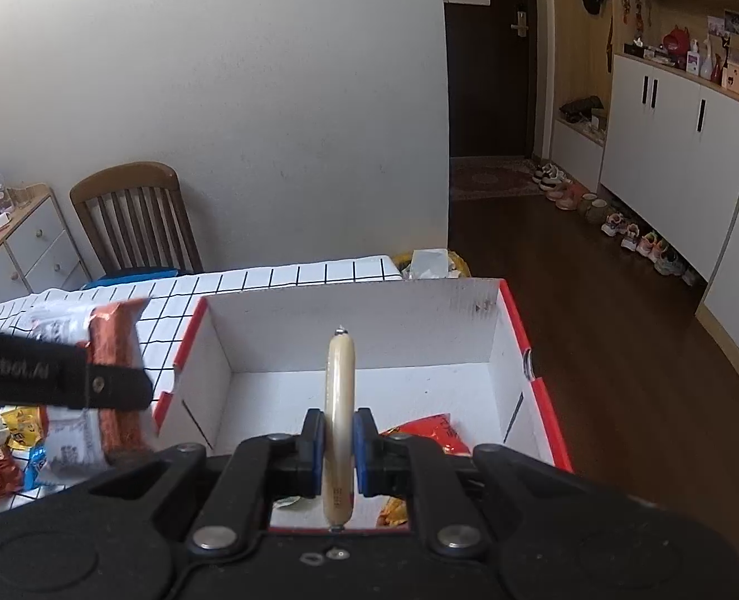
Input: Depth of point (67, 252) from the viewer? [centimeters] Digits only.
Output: 111.1
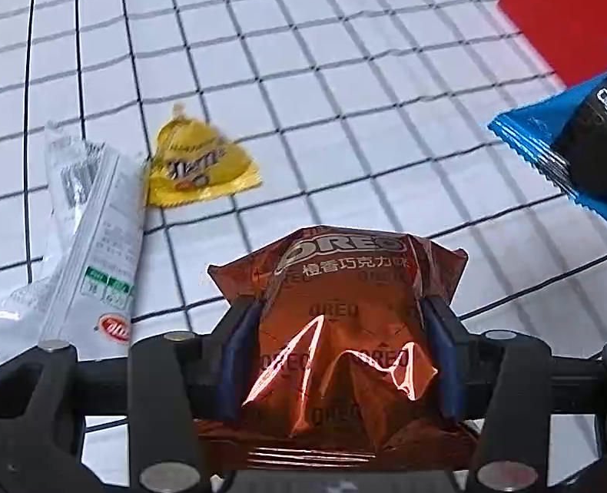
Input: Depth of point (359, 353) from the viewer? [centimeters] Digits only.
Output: 11.5
